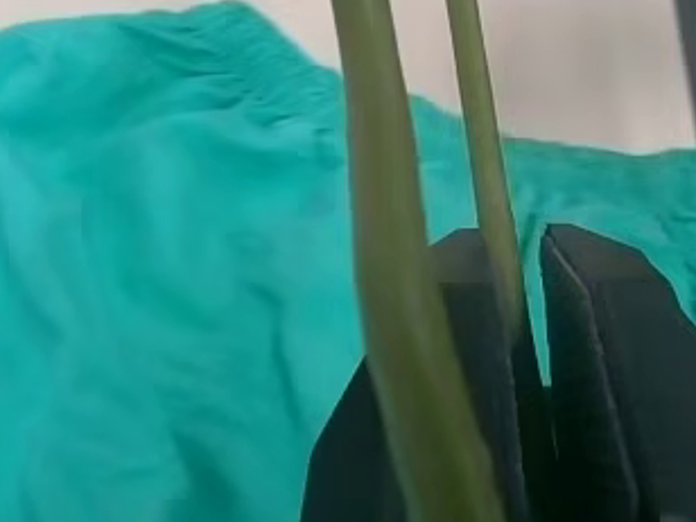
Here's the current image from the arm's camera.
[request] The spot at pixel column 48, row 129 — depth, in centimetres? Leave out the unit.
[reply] 30
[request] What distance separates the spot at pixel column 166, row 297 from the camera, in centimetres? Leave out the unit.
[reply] 27
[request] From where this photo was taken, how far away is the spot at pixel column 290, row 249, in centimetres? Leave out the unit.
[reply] 28
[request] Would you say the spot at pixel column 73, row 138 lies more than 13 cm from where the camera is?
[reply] yes
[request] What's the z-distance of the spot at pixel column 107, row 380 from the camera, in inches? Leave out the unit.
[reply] 10
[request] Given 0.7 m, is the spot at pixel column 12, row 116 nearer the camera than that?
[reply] yes
